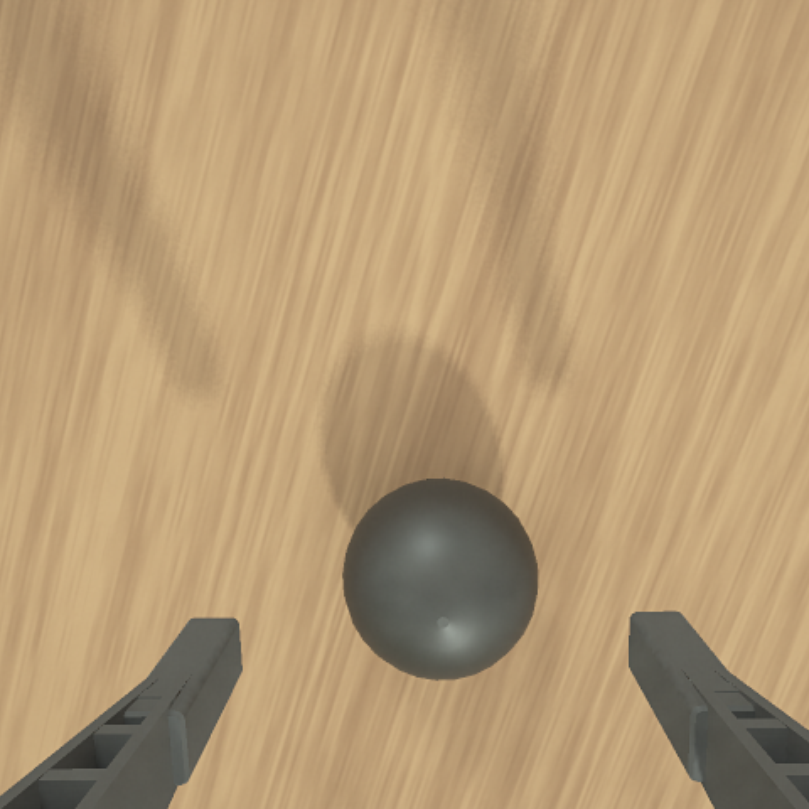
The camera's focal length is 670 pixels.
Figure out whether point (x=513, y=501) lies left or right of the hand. It's right for point (x=513, y=501).
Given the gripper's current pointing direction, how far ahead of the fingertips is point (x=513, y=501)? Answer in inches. Approximately 1.7 inches.
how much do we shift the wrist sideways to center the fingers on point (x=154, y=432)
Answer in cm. Best guess: 6.4 centimeters to the left.
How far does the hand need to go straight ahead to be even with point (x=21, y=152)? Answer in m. Approximately 0.042 meters.
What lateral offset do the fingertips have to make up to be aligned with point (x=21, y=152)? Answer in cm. 8.9 centimeters to the left or so.
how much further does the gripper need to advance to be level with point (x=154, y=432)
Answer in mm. About 42 millimeters along the axis.
